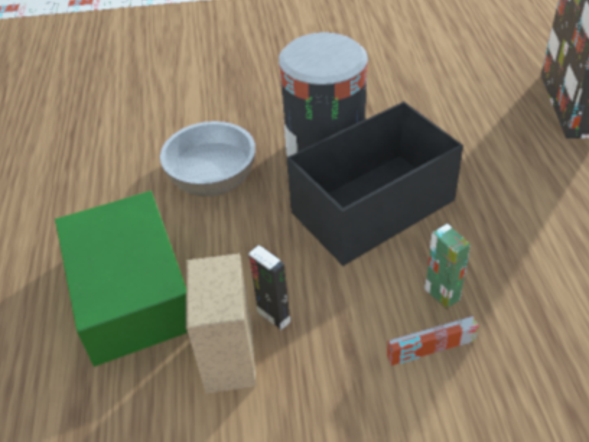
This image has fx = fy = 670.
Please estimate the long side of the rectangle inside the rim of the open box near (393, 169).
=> 11.9 centimetres
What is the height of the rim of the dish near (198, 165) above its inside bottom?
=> 1.9 centimetres
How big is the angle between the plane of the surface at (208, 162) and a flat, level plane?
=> 0°
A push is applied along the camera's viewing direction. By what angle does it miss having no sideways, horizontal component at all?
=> 43°
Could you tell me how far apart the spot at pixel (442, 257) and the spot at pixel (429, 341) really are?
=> 5.9 centimetres
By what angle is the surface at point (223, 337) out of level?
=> 90°
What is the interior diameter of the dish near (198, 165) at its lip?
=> 7.6 centimetres
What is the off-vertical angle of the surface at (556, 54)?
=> 0°
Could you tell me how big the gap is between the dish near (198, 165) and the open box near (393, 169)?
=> 5.0 centimetres
